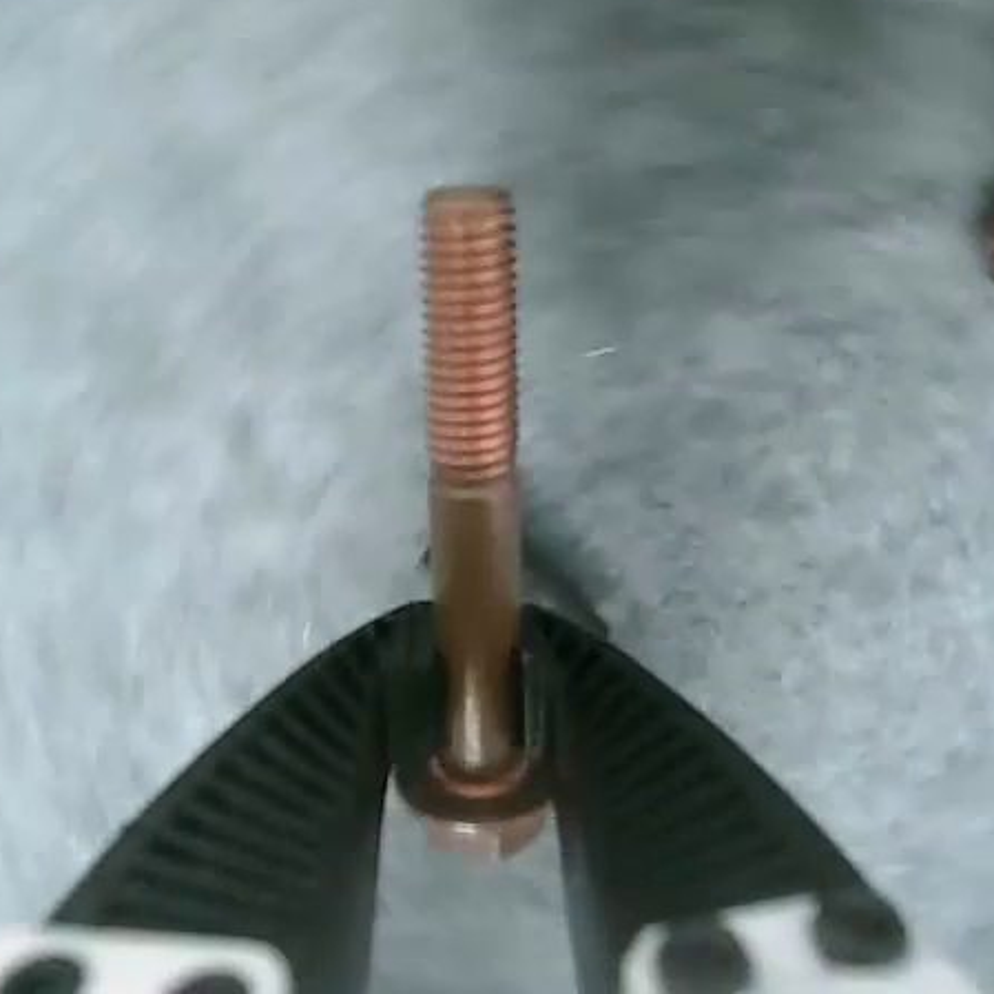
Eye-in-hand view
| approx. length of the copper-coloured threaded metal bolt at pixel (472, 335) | 3 in |
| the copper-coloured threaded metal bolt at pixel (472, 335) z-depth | 4 in |
